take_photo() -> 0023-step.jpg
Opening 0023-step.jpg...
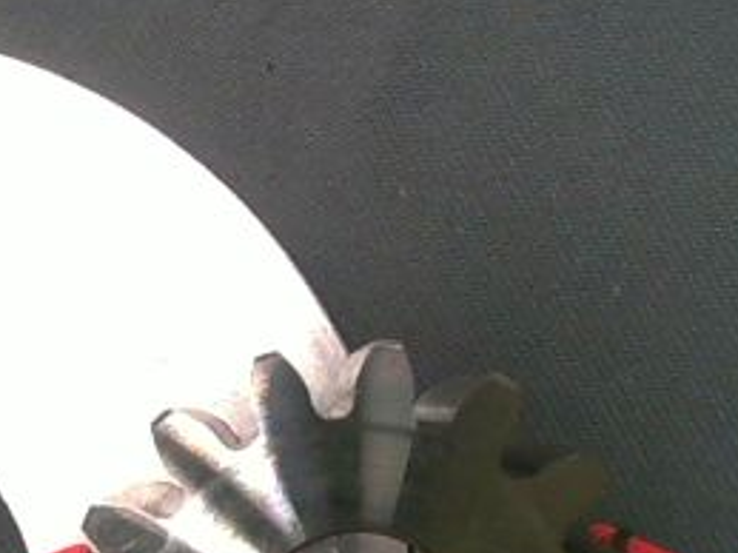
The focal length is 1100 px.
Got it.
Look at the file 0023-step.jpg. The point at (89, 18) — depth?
13.6 centimetres
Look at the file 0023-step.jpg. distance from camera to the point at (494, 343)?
14.1 centimetres
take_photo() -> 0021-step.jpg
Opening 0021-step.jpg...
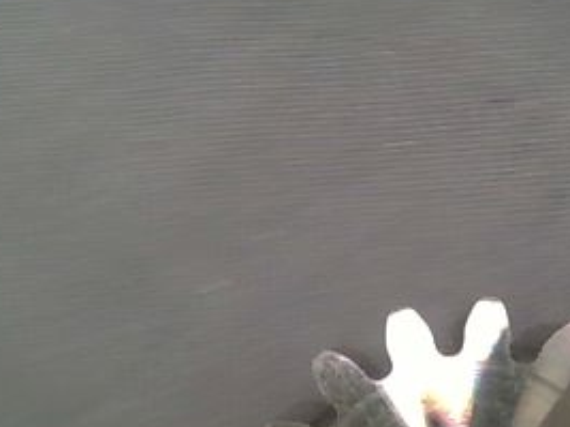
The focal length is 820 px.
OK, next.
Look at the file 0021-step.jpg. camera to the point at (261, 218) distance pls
10.4 centimetres
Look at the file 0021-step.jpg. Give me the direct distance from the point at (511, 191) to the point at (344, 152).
2.2 centimetres
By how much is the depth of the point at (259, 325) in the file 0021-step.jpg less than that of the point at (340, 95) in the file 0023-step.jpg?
3.8 centimetres
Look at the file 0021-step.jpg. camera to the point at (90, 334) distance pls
10.4 centimetres
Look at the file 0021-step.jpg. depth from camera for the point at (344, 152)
10.5 centimetres
